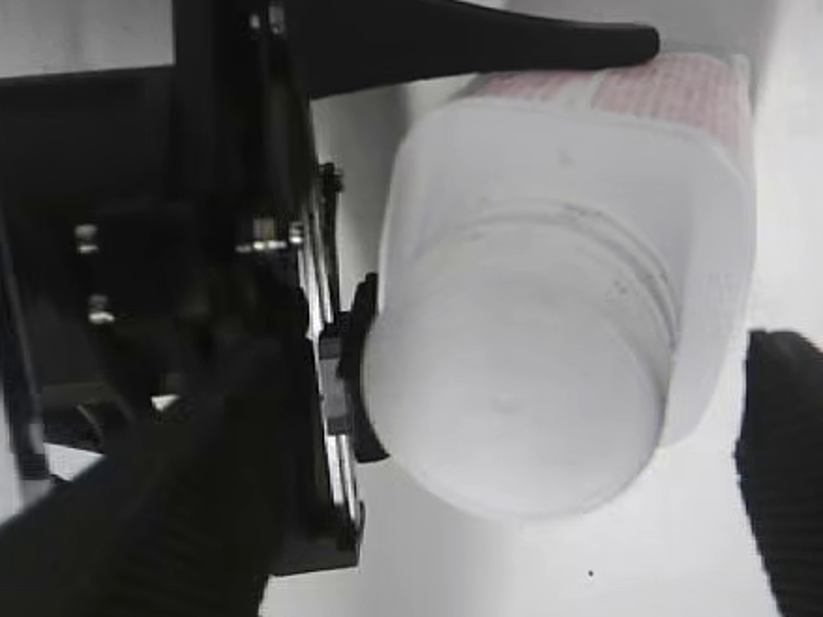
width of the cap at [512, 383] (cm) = 3.7
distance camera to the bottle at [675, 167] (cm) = 12.9
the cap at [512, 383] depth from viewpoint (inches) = 4.3
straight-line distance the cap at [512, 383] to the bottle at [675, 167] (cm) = 4.0
